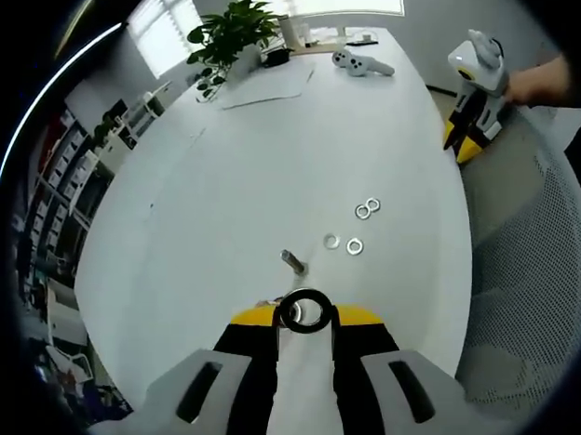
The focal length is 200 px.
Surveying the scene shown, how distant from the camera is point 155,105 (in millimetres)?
1964

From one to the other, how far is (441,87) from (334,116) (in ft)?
7.279

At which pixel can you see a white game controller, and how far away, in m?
[360, 63], 0.385 m

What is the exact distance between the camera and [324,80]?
0.435 meters

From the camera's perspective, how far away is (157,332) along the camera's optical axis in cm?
23.1

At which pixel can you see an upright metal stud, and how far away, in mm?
(292, 261), 179 mm

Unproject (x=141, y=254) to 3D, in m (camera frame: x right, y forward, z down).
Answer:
(-0.314, 0.321, 0.075)

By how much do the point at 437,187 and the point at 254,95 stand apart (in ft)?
1.707

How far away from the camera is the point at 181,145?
47.2cm

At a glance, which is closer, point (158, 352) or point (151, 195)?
point (158, 352)

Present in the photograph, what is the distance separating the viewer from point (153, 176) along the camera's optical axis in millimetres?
450

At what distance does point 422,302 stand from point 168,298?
0.357 metres

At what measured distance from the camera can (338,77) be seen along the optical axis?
42.8 cm

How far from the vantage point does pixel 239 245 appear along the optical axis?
0.261 meters

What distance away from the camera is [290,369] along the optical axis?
17.0 centimetres

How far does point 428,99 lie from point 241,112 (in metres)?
0.463

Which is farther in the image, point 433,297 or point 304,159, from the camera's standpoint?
point 304,159

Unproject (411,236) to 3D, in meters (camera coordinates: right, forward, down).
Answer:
(0.142, 0.200, 0.022)

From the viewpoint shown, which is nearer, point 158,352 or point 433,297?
point 433,297

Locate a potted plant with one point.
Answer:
[230,35]
